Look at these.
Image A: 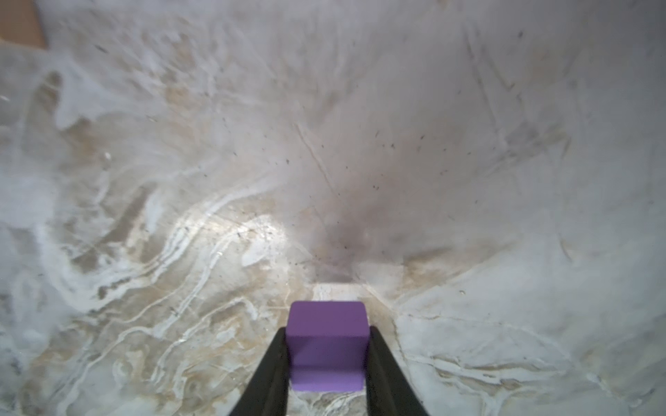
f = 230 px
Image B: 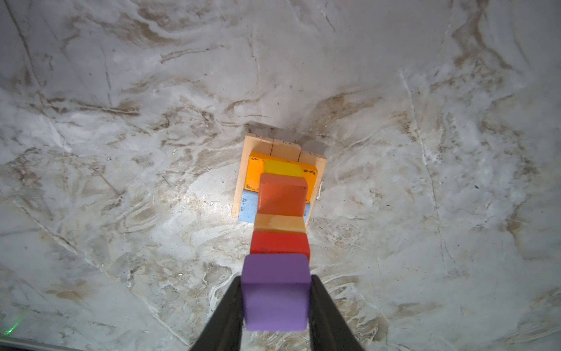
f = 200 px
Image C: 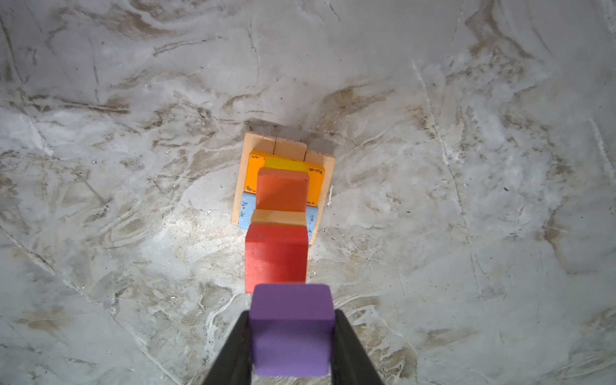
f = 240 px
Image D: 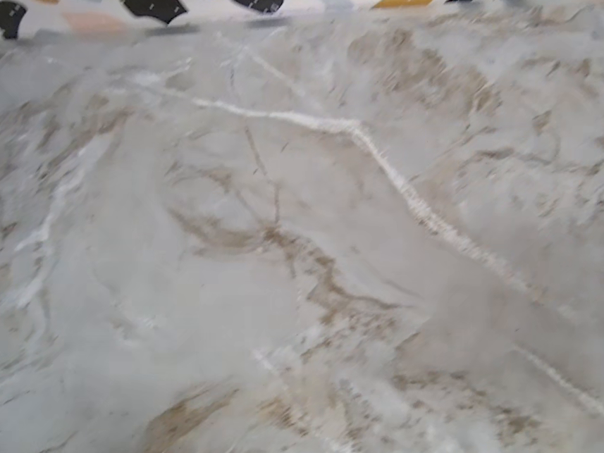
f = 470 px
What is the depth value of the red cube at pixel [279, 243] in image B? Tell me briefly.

It's about 4.0 inches away.

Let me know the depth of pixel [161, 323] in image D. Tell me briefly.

Estimated at 13.5 inches.

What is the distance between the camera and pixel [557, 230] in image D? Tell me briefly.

10.9 inches, roughly.

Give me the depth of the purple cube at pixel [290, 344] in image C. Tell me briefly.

Somewhere near 3.3 inches.

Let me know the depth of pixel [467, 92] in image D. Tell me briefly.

Close to 14.0 inches.

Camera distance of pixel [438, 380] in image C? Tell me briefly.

Depth: 11.7 inches.

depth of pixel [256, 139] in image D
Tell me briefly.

Around 15.7 inches.

